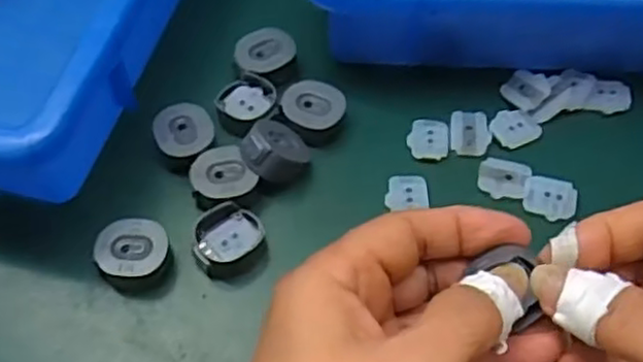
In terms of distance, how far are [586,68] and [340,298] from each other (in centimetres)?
19.0

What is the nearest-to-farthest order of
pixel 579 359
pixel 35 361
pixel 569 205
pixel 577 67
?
1. pixel 579 359
2. pixel 35 361
3. pixel 569 205
4. pixel 577 67

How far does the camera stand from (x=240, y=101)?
332 mm

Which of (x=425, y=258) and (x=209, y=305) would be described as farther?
(x=209, y=305)

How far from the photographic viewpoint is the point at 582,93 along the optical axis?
335 mm

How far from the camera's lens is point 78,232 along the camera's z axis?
30.5cm

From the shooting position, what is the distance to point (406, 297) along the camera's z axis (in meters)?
0.253

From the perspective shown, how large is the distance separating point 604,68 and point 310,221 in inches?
6.10

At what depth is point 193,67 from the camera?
1.153ft

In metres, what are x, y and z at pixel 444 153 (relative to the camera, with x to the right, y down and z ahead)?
(0.054, -0.012, 0.321)

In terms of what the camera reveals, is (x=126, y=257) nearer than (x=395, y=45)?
Yes

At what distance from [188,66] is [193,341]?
5.44 inches

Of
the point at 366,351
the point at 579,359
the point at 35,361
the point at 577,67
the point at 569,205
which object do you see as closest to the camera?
the point at 366,351

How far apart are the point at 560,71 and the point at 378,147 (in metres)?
0.096

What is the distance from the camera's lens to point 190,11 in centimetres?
37.0

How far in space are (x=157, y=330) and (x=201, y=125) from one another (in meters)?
0.091

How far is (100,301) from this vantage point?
28.6cm

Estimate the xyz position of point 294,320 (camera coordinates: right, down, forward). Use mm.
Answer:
(-8, 41, 213)

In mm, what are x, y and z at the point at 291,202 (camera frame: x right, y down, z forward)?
(-13, 9, 311)

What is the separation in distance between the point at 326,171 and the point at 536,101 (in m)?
0.101

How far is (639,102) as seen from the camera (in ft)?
1.161

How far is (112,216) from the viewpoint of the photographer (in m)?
0.310

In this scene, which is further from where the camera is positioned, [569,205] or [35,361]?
[569,205]
